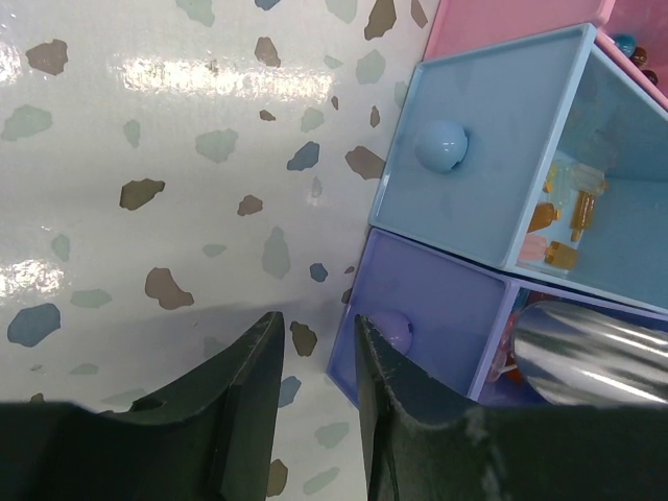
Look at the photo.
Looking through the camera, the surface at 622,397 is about 19 cm away.
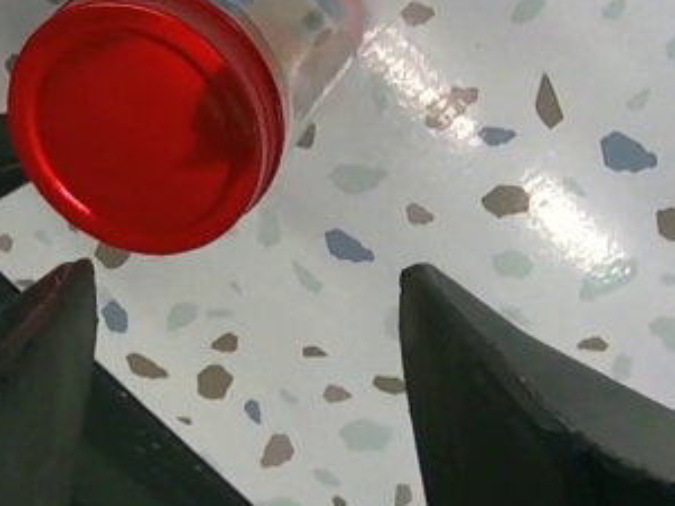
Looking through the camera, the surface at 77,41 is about 18 cm away.
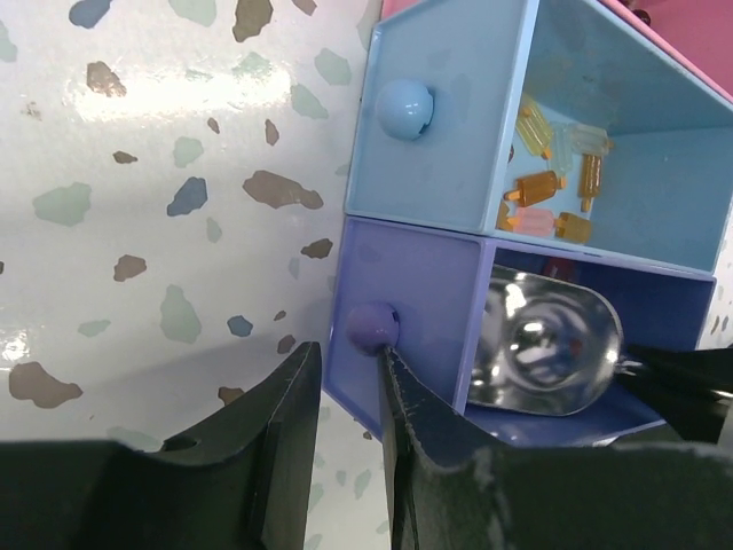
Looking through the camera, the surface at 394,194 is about 15 cm away.
